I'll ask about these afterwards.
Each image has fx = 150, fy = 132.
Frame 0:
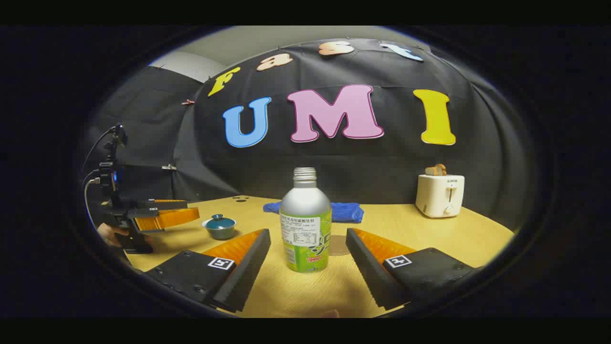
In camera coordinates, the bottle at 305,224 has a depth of 17.2 centimeters.
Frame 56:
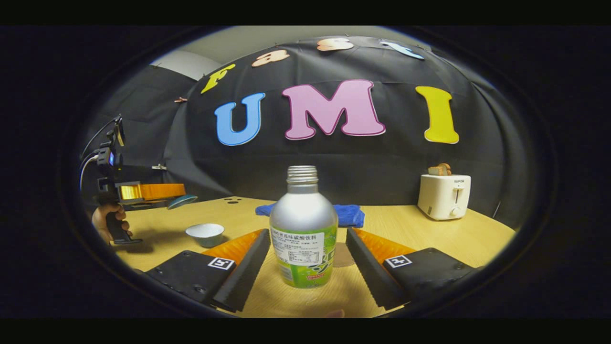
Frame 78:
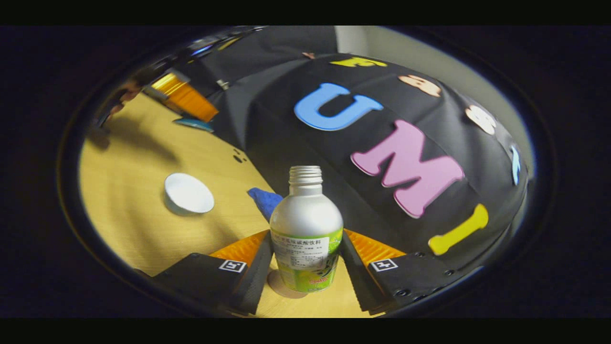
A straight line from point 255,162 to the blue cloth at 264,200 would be 29.5 centimeters long.
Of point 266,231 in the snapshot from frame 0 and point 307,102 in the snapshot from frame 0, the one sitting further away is point 307,102 in the snapshot from frame 0.
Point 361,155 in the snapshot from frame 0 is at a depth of 53.2 centimeters.
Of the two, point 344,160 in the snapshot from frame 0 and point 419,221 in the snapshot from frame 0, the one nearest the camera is point 419,221 in the snapshot from frame 0.
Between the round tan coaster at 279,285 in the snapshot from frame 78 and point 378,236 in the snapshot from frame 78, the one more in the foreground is the round tan coaster at 279,285 in the snapshot from frame 78.
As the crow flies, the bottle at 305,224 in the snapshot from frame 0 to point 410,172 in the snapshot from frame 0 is 55.8 centimeters.
